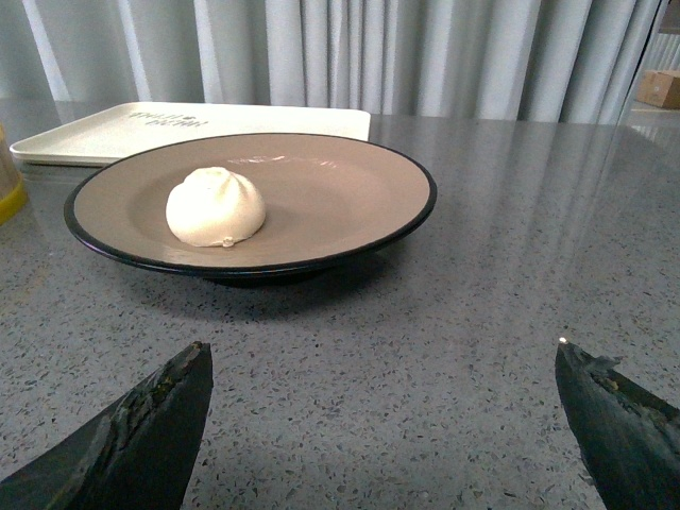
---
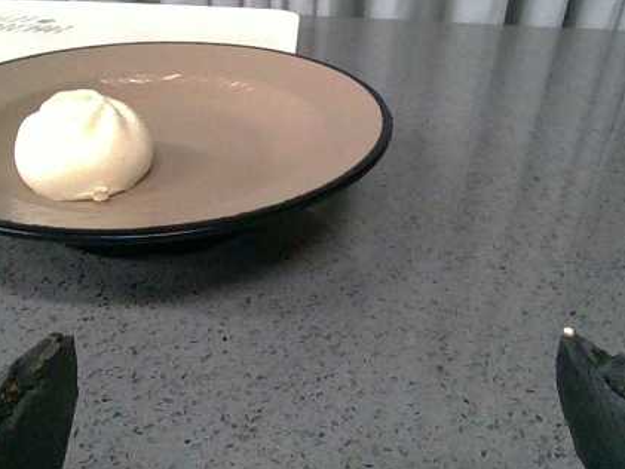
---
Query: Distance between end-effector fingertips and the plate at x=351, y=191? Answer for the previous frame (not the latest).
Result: Roughly 8.6 inches.
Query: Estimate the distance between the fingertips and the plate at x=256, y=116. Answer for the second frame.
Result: Approximately 9.1 inches.
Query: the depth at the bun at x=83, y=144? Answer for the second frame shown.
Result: Looks like 9.1 inches.
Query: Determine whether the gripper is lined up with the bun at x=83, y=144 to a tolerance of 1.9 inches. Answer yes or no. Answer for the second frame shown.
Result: no
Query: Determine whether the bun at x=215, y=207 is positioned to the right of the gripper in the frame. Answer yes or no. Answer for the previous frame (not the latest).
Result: no
